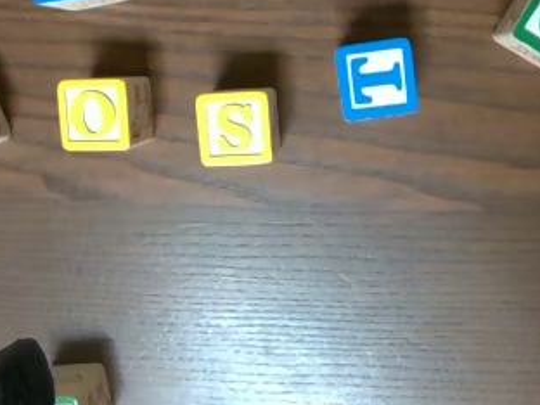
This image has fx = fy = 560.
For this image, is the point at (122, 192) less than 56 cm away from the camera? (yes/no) yes
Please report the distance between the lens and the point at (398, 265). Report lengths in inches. 10.6 in
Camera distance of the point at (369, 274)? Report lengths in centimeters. 27.2 cm
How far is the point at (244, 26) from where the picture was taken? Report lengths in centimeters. 25.1 cm
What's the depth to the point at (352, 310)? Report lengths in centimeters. 27.7 cm
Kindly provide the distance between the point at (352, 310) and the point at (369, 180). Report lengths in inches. 2.6 in
